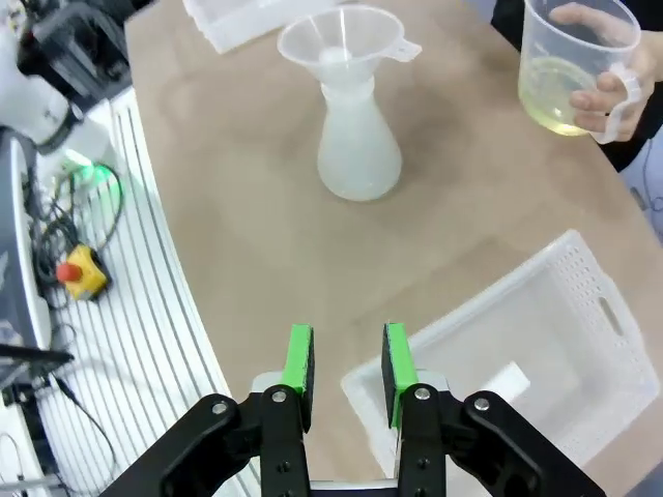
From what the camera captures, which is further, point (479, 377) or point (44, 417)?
point (44, 417)

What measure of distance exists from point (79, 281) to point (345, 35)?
597 mm

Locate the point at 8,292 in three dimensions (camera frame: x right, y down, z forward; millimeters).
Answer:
(-703, 85, 597)

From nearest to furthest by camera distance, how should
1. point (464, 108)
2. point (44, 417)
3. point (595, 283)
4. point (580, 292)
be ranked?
point (595, 283) < point (580, 292) < point (464, 108) < point (44, 417)

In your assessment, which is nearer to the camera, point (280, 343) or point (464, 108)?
point (280, 343)

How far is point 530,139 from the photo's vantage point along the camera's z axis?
1.486 ft

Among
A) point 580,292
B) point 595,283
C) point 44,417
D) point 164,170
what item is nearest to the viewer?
point 595,283

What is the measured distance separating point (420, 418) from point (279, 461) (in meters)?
0.040

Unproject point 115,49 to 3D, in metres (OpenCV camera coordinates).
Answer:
(-1.165, -1.092, 1.574)

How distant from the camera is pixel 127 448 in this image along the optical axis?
0.537 m

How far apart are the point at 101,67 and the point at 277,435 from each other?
87.23 inches

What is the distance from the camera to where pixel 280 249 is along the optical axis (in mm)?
455

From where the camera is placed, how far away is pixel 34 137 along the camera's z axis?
54.4cm

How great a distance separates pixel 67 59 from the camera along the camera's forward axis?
1263mm

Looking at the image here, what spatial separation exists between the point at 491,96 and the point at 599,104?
241mm

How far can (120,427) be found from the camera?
0.550m

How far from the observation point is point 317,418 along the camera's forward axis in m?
0.393

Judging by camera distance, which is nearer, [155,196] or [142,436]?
[142,436]

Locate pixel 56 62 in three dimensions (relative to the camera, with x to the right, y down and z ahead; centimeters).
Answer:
(-129.6, -89.2, 126.0)

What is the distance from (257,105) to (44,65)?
1827 millimetres

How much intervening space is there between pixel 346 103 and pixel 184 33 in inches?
19.67

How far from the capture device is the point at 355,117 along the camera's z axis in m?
0.334

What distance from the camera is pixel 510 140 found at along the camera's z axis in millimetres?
456
